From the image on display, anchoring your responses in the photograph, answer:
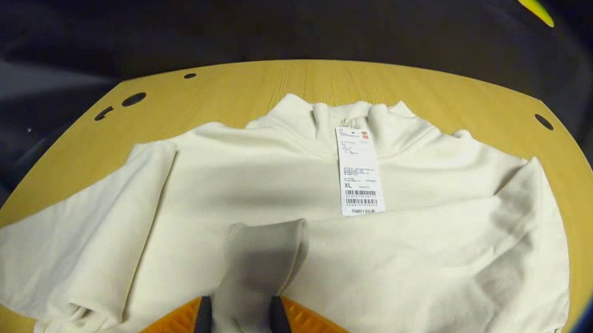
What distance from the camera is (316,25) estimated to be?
1.353 ft

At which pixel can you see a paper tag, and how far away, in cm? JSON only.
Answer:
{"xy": [361, 171], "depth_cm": 23.5}

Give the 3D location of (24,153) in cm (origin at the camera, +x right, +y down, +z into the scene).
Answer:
(-73.0, -7.1, 40.9)

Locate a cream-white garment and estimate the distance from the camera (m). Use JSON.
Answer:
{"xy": [423, 256], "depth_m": 0.167}

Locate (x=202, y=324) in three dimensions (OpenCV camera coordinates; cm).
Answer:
(-4.0, 8.6, 9.5)

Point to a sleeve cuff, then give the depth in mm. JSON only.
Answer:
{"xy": [266, 256], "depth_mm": 158}

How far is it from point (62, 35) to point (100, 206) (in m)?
0.499

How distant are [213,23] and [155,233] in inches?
16.83

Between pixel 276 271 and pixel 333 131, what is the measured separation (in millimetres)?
180

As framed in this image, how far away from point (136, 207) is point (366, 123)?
258mm

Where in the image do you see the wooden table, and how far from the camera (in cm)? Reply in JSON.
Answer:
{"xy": [278, 84], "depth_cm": 40.5}

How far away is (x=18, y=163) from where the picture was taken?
0.406 m

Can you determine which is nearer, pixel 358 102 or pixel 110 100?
pixel 358 102

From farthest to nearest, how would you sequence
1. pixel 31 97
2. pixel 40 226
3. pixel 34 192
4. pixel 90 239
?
pixel 31 97, pixel 34 192, pixel 40 226, pixel 90 239

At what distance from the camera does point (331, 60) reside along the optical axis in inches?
19.21

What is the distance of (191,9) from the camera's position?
1.169 feet

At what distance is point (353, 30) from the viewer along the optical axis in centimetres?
41.8

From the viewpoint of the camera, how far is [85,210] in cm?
20.4

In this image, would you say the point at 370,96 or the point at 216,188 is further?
the point at 370,96

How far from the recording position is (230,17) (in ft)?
1.274

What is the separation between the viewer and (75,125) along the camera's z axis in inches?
14.89
